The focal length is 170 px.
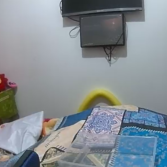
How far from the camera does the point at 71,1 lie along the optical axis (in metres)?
1.476

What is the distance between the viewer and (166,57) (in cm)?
140.0

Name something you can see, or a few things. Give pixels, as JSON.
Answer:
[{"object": "empty clear plastic box", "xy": [111, 161]}]

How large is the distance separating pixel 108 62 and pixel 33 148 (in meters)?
1.085

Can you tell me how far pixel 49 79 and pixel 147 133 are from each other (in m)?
1.320

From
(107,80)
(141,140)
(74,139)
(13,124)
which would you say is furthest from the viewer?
(107,80)

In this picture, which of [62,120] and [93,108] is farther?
[62,120]

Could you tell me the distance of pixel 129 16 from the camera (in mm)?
1430

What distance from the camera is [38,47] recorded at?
68.77 inches

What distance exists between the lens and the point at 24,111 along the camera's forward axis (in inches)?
77.07

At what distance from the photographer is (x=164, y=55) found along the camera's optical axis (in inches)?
55.27

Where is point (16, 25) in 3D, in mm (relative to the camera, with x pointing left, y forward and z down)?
(762, 1777, -664)

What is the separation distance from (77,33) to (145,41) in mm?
628

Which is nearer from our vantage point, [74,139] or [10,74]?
[74,139]

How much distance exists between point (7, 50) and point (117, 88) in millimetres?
1314

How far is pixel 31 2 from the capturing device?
1.679m

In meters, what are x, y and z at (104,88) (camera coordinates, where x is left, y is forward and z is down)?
(-0.202, 1.625, 0.050)

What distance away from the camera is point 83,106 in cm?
169.1
